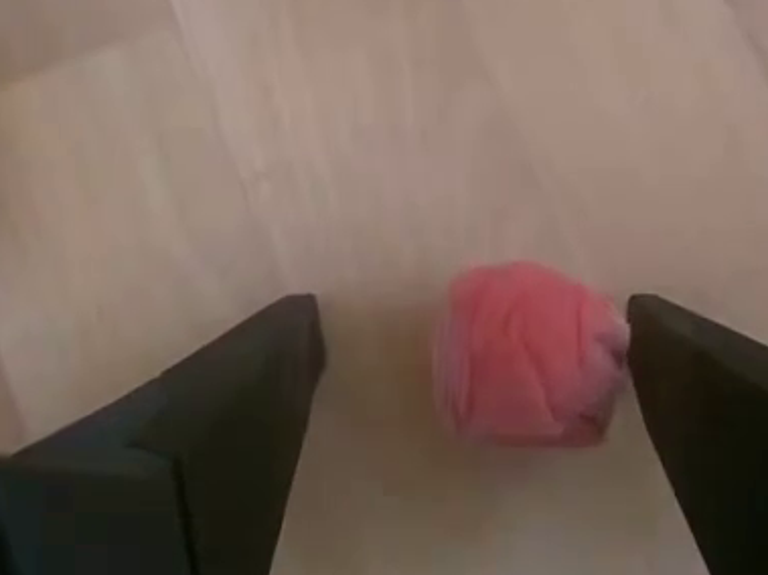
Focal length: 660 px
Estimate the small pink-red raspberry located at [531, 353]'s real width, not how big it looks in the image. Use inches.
1.2 inches
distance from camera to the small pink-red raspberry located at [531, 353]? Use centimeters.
9.7 centimeters
